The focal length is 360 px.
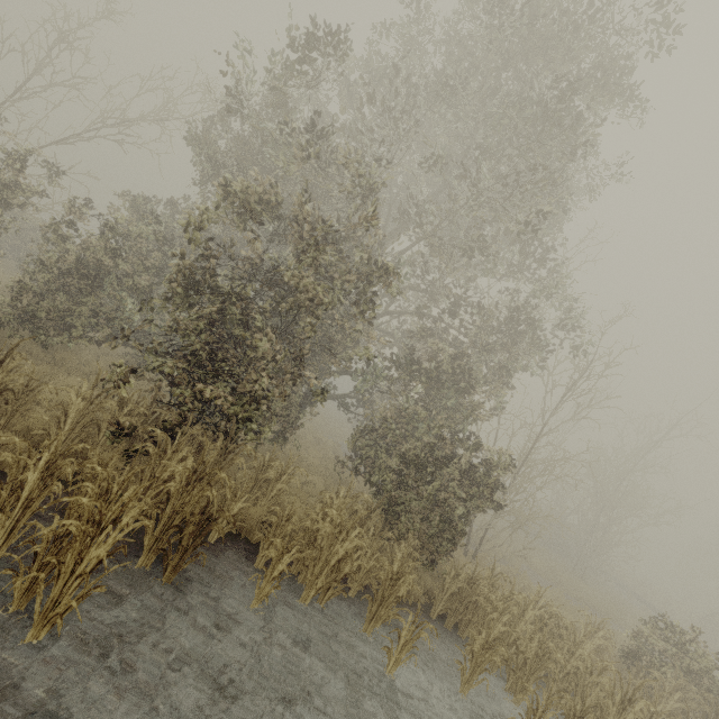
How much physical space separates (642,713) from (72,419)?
11.7 meters

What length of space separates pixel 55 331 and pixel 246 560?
8600 millimetres

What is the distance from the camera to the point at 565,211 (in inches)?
431

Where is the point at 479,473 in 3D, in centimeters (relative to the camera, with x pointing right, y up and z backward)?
(323, -308, -971)

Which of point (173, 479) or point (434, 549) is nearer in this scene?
point (173, 479)

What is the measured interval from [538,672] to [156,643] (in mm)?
7293

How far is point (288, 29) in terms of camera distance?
8461 mm

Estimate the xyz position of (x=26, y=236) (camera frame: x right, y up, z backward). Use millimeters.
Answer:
(-18285, 6753, -19734)

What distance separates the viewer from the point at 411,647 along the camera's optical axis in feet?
19.9

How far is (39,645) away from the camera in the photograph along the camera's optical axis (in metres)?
3.70

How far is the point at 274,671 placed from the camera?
4.95m

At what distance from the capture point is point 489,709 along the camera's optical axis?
6715 mm

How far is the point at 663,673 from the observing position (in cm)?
1003

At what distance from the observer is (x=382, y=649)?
6629 millimetres

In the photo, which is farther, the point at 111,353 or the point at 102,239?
the point at 111,353

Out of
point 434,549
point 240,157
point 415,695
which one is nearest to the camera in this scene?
point 415,695

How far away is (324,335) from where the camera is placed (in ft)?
36.3

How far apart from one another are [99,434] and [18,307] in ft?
18.6

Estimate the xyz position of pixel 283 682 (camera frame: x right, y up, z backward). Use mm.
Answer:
(-1025, -4366, -4859)

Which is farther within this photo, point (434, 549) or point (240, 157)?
point (240, 157)

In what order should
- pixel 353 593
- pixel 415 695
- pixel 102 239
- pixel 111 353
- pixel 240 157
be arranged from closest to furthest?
pixel 415 695 < pixel 353 593 < pixel 102 239 < pixel 240 157 < pixel 111 353

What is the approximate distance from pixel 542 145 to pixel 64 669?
13.0 m

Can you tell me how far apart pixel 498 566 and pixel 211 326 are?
632 inches
